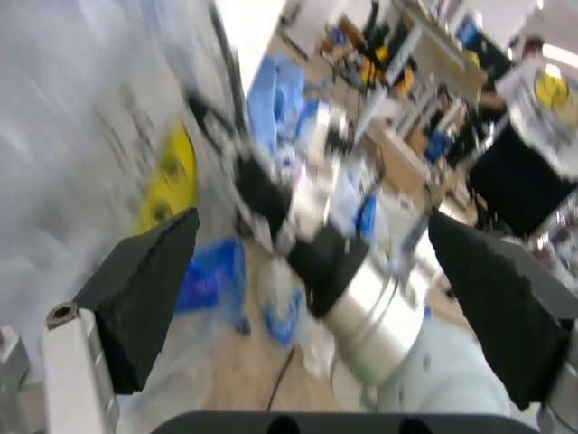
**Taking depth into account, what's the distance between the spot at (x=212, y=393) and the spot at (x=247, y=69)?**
52.4 centimeters

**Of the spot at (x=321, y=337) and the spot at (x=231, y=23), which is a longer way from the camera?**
the spot at (x=321, y=337)

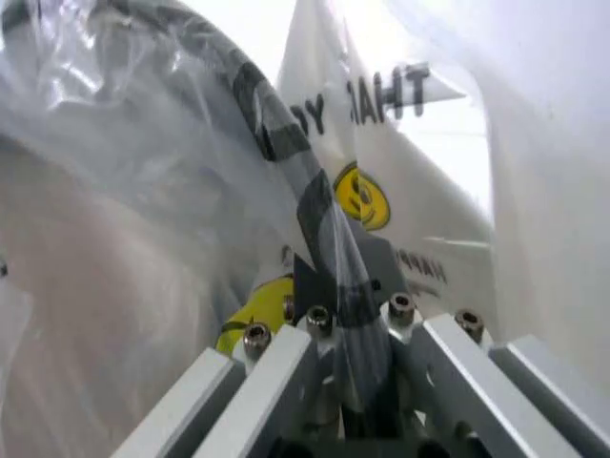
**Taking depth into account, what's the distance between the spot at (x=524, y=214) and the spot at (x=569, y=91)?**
8.7 centimeters

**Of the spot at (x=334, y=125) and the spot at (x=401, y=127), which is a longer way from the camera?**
the spot at (x=334, y=125)

